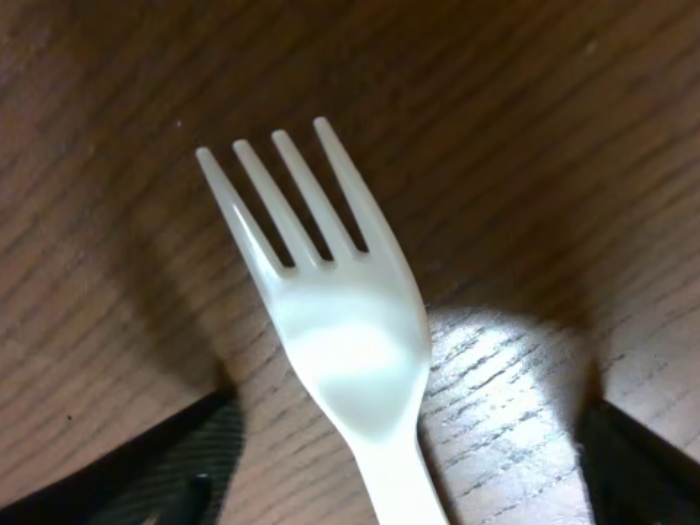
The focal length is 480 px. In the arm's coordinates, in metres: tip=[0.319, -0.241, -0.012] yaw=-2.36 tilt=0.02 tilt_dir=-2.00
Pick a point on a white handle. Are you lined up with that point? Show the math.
White handle: at (393, 468)
Going straight down, the gripper lands at: (405, 434)
Offset right in the image ≈ -0.003 m
Offset up in the image ≈ -0.007 m
Image right, in the arm's axes = (cos(yaw), sin(yaw)) = (cos(-2.36), sin(-2.36)) = (-0.710, -0.704)
Image up, in the arm's axes = (-sin(yaw), cos(yaw)) = (0.704, -0.710)
Move = offset right × image right + offset up × image up = -0.003 × (-0.710, -0.704) + (-0.007) × (0.704, -0.710) = (-0.003, 0.007) m
New position = tip + move = (0.319, -0.241) + (-0.003, 0.007) = (0.316, -0.234) m
Distance to move = √((-0.003)² + 0.007²) = 0.008 m
Lined up (within 0.02 m)? 0.008 < 0.02, so yes
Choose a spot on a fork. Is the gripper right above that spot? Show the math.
Fork: at (344, 306)
Going straight down, the gripper lands at: (405, 434)
Offset right in the image ≈ -0.011 m
Offset up in the image ≈ 0.030 m
Image right, in the arm's axes = (cos(yaw), sin(yaw)) = (cos(-2.36), sin(-2.36)) = (-0.710, -0.704)
Image up, in the arm's axes = (-sin(yaw), cos(yaw)) = (0.704, -0.710)
Move = offset right × image right + offset up × image up = -0.011 × (-0.710, -0.704) + 0.030 × (0.704, -0.710) = (0.029, -0.014) m
New position = tip + move = (0.319, -0.241) + (0.029, -0.014) = (0.348, -0.255) m
Distance to move = √(0.029² + (-0.014)²) = 0.032 m
Lined up (within 0.02 m)? 0.032 ≥ 0.02, so no
